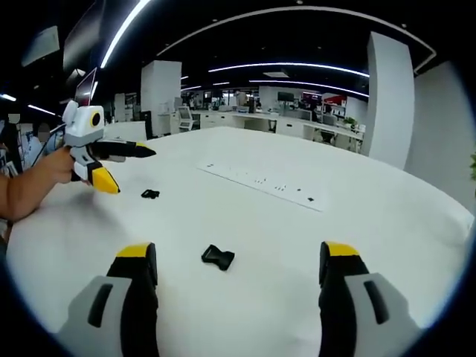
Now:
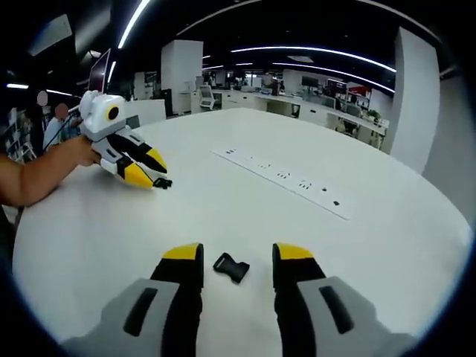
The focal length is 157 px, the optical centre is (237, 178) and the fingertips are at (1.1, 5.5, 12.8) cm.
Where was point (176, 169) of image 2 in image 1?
[161, 183]
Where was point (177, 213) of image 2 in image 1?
[164, 218]
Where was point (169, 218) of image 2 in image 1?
[157, 222]
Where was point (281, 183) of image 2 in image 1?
[258, 187]
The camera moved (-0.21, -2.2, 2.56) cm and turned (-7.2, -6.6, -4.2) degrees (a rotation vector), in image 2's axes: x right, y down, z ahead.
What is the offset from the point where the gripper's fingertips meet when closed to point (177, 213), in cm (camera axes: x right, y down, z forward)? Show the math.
Same point in image 1: (164, 218)
Lens distortion: small
Without the rotation = (164, 218) rotated by (7.2, 6.6, 4.2) degrees = (184, 192)
Parallax in y = 192 - 213 = -21 px
Pixels from centre = 192 - 178 = 14 px
Depth = (focal length · move down - pixels from centre · move ahead) / parallax = (157 · (-2.2) - 14 · 2.56) / (-21) = (-345.4 - 35.84) / (-21) = -381.24 / (-21) = 18.2 cm
Right of the camera ≈ -7.4 cm
Down from the camera ≈ 4.3 cm
From the fingertips = (right, down, depth) - fingertips = (-7.4, 4.3, 18.2) - (1.1, 5.5, 12.8) = (-8.5, -1.2, 5.4) cm
Would the fingertips close on that exact spot? no
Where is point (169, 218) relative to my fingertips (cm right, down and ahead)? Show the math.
Same point in image 1: (157, 222)
Lens distortion: large, but it mostly cancels out here
Without the rotation = (157, 222) rotated by (7.2, 6.6, 4.2) degrees = (178, 195)
Parallax in y = 195 - 218 = -23 px
Pixels from centre = 195 - 178 = 17 px
Depth = (focal length · move down - pixels from centre · move ahead) / parallax = (157 · (-2.2) - 17 · 2.56) / (-23) = (-345.4 - 43.52) / (-23) = -388.92 / (-23) = 16.9 cm
Right of the camera ≈ -8.0 cm
Down from the camera ≈ 4.8 cm
From the fingertips = (right, down, depth) - fingertips = (-8.0, 4.8, 16.9) - (1.1, 5.5, 12.8) = (-9.1, -0.7, 4.1) cm
Would the fingertips close on that exact spot? no
